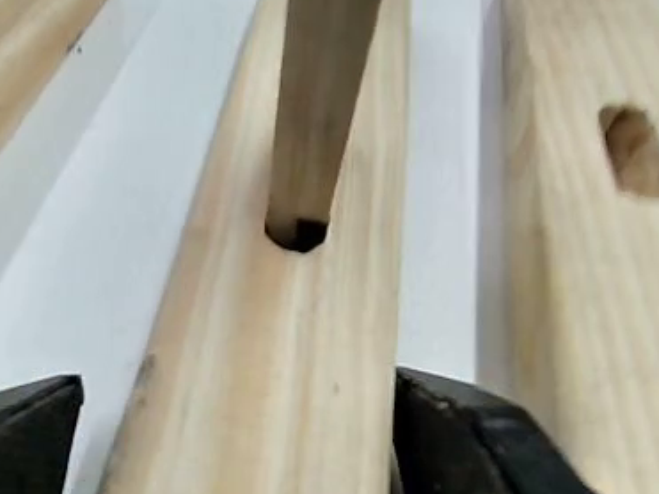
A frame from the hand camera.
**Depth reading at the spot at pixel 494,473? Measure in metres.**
0.065

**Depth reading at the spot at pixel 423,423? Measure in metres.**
0.084

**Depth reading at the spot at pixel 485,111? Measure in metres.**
0.171

